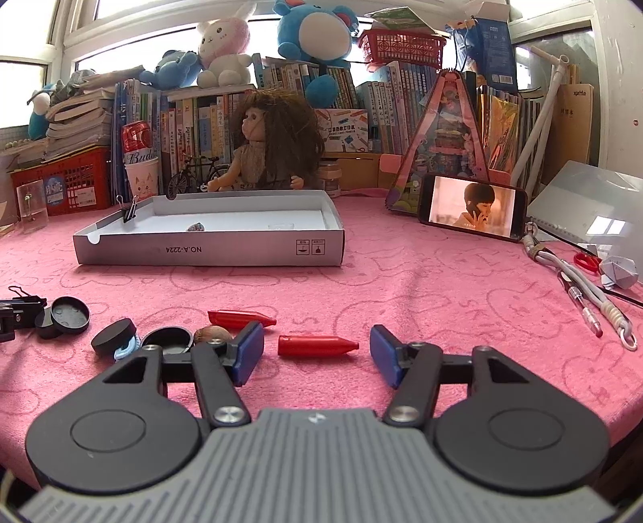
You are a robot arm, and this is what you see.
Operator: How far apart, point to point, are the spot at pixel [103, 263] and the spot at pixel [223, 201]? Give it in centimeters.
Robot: 24 centimeters
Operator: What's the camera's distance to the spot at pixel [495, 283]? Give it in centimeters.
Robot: 25 centimeters
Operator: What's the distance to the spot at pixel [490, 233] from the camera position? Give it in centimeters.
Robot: 38 centimeters
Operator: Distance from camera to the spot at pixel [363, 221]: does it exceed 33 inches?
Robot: nope
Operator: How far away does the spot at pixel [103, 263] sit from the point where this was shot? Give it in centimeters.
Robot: 27 centimeters
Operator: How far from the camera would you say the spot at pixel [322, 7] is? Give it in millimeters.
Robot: 613 millimeters
